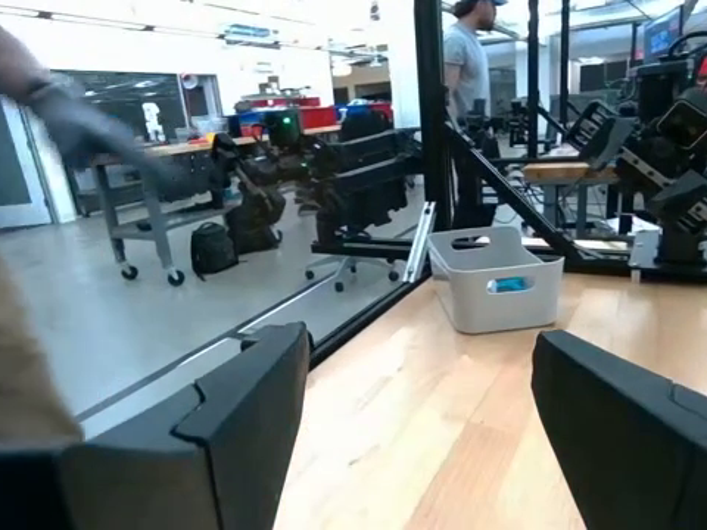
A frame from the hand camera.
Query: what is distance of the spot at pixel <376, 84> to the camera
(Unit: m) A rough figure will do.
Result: ~5.2 m
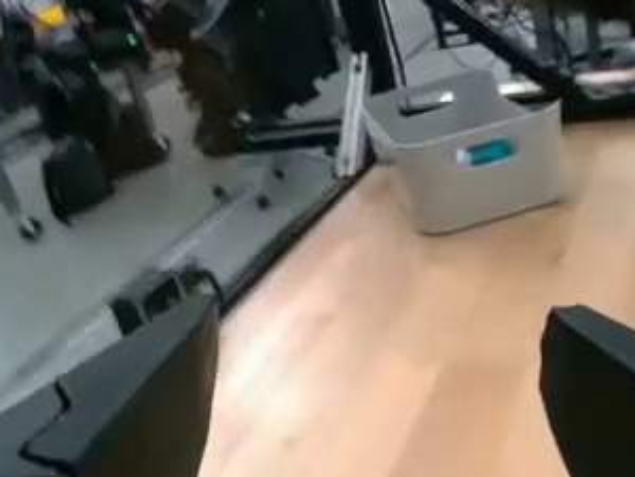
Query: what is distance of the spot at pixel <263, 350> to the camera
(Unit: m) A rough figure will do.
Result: ~0.5 m
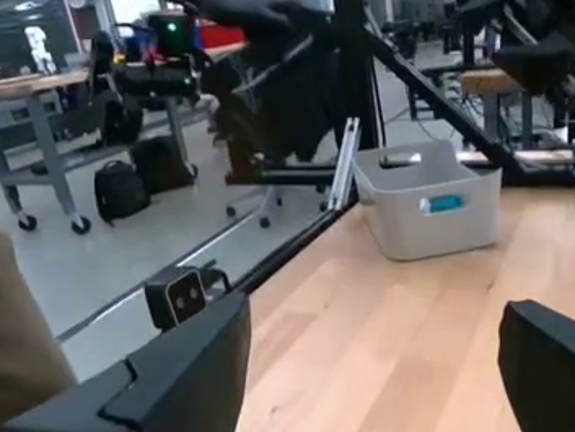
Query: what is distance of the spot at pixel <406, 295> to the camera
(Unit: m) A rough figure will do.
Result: ~0.5 m
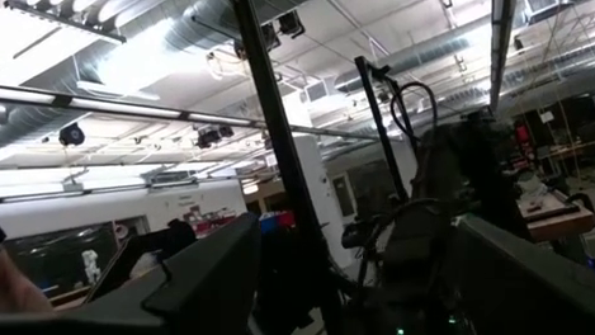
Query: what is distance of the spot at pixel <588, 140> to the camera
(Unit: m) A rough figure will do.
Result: ~5.0 m
